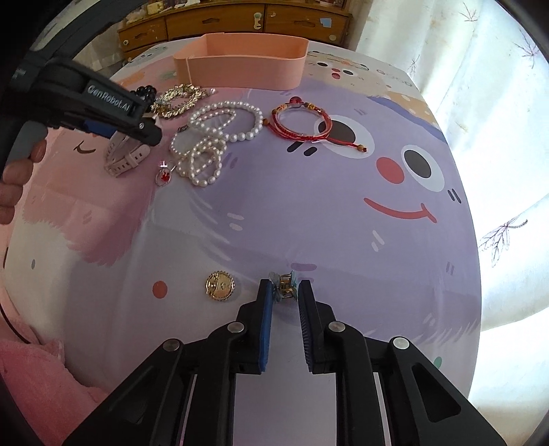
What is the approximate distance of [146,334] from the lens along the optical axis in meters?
0.114

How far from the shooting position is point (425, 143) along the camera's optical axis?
0.712 ft

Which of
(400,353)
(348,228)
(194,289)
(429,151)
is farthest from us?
(429,151)

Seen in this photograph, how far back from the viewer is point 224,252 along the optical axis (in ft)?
0.465

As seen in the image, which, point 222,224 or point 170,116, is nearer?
point 222,224

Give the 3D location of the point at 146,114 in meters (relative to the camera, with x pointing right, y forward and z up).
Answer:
(-0.170, 0.187, 0.150)

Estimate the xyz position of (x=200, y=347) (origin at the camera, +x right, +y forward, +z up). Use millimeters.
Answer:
(-30, 64, -40)

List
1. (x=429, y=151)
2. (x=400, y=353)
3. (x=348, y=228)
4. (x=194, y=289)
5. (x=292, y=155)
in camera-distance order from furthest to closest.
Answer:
(x=429, y=151)
(x=292, y=155)
(x=348, y=228)
(x=194, y=289)
(x=400, y=353)

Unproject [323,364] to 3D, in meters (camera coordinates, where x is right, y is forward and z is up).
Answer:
(0.013, 0.060, -0.043)

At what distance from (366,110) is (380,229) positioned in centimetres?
16.9

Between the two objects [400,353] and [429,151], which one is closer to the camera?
[400,353]

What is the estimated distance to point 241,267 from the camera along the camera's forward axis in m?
0.140

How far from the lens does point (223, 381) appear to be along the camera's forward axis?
47 millimetres

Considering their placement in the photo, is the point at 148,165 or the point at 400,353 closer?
the point at 400,353

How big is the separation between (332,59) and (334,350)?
438 millimetres

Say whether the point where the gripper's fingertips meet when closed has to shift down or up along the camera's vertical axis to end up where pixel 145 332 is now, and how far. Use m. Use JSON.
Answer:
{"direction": "down", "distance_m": 0.032}

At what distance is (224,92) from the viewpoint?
0.209 metres

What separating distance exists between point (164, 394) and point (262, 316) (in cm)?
4.9

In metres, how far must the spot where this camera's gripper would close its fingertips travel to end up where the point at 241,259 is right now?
0.038

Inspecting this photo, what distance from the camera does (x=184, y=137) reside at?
6.96 inches

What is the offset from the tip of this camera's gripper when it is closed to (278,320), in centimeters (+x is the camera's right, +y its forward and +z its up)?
(-0.5, 0.0, -1.8)

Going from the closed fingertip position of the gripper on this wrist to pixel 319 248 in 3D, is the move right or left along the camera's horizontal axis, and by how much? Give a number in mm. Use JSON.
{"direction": "right", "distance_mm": 24}

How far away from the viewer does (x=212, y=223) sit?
0.486ft

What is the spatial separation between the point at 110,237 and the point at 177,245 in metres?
0.070

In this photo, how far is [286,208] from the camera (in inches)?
6.22

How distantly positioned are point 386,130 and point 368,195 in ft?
0.369

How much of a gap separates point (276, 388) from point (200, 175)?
0.172m
